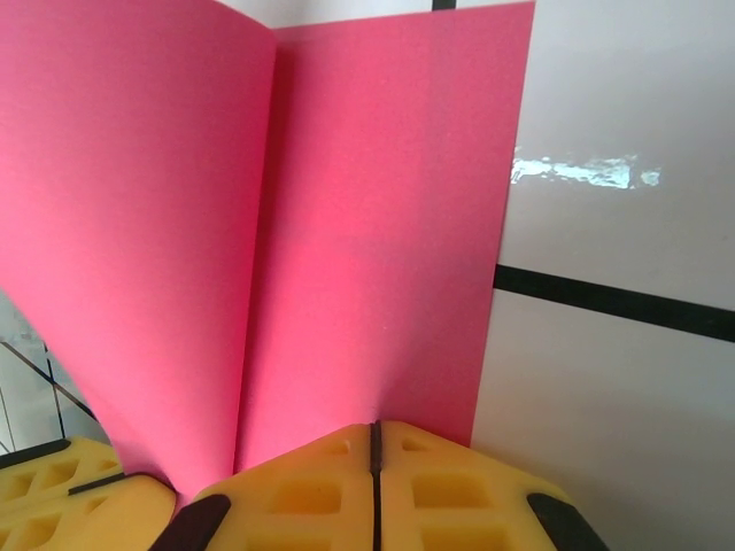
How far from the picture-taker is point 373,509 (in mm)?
61

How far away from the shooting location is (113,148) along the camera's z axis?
7.6cm

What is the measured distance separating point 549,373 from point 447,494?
25 millimetres

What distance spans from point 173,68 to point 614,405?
87mm

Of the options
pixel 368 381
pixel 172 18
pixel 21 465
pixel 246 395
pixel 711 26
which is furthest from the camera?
pixel 21 465

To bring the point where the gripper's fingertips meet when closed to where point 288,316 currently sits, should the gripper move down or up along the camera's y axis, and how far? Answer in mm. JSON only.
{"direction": "up", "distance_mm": 26}

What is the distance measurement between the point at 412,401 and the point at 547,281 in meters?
0.035

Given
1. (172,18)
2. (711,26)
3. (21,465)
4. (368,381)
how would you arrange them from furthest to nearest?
(21,465), (368,381), (172,18), (711,26)

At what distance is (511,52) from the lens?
63 mm

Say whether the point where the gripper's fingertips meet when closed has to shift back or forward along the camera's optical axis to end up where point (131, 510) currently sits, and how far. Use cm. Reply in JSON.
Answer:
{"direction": "forward", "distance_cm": 3.5}

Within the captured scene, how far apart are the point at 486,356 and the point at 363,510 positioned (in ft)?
0.104

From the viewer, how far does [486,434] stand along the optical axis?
80 millimetres

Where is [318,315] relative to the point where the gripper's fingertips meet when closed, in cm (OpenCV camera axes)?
(-1.2, -2.7, 0.4)

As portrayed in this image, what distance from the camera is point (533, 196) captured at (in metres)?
0.066

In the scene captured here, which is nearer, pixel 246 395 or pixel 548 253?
pixel 548 253

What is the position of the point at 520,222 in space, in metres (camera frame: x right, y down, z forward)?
(0.023, -0.009, 0.068)

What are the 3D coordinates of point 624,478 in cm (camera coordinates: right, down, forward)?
(3.9, 3.0, 6.7)

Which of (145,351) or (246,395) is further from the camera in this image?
(246,395)

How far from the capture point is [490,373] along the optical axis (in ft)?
0.251

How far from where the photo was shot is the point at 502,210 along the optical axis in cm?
6.9

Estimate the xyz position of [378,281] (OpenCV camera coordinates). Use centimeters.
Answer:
(0.2, 0.0, 8.5)

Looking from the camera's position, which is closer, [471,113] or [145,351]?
[471,113]

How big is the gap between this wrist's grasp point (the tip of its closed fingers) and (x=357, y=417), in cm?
0.8

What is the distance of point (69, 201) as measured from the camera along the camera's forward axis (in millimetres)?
80

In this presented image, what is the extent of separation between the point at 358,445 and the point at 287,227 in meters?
0.046

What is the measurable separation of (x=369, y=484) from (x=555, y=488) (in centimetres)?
2.6

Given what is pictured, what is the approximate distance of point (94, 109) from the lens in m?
0.073
